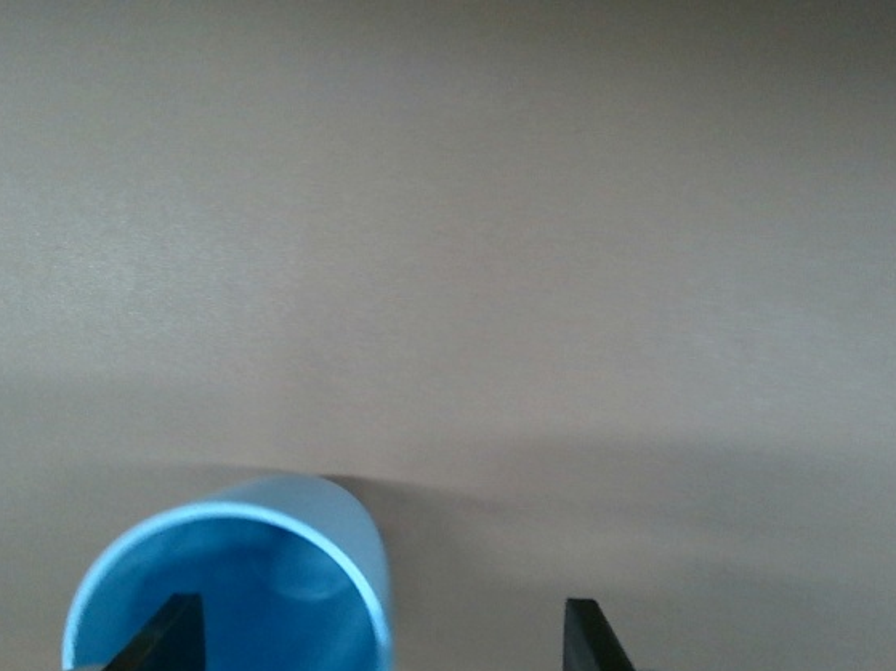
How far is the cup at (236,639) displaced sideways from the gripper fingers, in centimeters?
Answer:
5.7 centimeters left.
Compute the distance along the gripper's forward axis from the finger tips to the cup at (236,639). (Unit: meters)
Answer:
0.049 meters.
